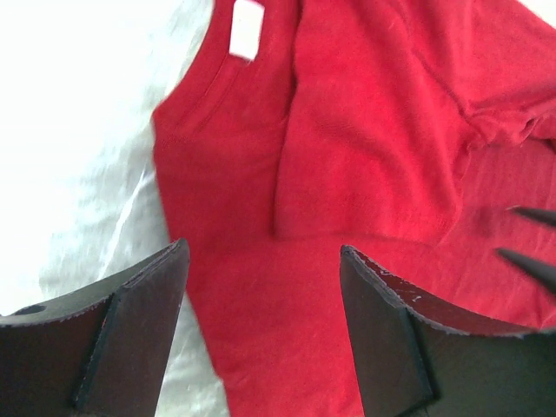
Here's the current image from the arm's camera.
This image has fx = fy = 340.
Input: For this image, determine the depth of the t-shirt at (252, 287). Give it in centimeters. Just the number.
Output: 23.1
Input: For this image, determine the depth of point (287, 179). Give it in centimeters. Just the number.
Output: 22.3
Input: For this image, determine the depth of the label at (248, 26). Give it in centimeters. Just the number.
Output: 19.1
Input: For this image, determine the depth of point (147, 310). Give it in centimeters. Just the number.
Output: 10.4
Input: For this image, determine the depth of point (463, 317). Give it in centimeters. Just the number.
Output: 7.3
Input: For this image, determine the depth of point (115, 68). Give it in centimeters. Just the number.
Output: 17.2
